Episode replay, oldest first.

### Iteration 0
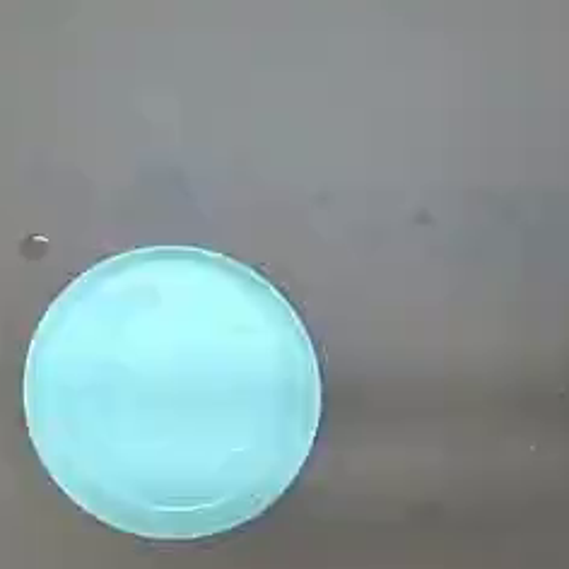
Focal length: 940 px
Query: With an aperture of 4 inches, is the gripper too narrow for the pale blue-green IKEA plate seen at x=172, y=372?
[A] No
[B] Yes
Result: B
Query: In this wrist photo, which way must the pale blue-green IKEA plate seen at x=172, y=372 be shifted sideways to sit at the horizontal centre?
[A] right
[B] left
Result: A

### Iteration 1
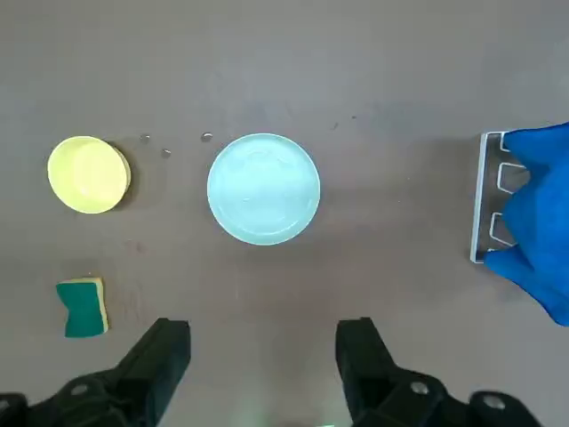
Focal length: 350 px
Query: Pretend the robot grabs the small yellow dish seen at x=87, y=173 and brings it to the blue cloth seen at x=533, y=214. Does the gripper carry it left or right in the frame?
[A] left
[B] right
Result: B
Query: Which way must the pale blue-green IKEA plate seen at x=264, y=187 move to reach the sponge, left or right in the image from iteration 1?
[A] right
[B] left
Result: B
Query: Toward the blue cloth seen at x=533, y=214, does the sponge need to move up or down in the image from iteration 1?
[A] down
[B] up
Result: B
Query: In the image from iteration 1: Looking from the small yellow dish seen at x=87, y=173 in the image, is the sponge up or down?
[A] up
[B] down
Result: B
